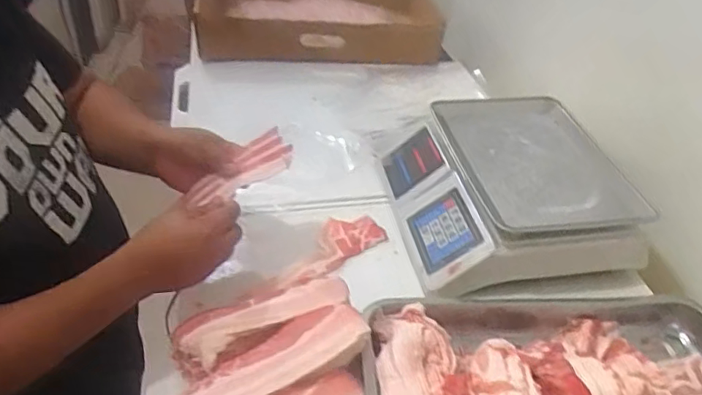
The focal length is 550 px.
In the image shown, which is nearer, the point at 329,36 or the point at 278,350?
the point at 278,350

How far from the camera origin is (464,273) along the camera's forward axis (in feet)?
2.418

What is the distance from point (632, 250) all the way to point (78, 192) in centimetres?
73.6

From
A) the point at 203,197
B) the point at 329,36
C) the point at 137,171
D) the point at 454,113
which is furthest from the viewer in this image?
the point at 329,36

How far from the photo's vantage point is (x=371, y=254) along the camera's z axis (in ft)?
2.668

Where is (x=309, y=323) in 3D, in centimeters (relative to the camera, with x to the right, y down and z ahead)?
(-4.6, 14.0, 61.2)

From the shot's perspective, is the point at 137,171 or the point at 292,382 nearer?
the point at 292,382

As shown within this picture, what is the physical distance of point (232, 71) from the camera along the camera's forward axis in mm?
1325

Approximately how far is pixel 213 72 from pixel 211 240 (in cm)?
79.9

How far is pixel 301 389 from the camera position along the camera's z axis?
0.565 meters

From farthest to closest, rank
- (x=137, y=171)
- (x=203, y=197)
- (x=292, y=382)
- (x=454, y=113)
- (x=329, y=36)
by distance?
1. (x=329, y=36)
2. (x=454, y=113)
3. (x=137, y=171)
4. (x=203, y=197)
5. (x=292, y=382)

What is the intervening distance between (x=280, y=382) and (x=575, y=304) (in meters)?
0.400

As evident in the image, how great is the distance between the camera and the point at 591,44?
1.326 m

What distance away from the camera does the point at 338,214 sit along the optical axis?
2.966 feet

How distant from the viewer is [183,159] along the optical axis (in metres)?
0.741

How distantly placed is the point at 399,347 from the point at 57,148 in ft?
1.592

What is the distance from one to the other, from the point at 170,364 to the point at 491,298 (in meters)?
0.411

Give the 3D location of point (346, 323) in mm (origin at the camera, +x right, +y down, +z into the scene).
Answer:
(-5, 138, 603)

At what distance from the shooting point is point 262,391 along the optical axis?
0.555 meters

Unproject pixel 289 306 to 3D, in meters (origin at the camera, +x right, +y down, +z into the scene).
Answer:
(-0.071, 0.126, 0.633)

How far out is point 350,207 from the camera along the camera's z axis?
91.4 cm

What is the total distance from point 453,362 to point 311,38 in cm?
87.0

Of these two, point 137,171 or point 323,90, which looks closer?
point 137,171
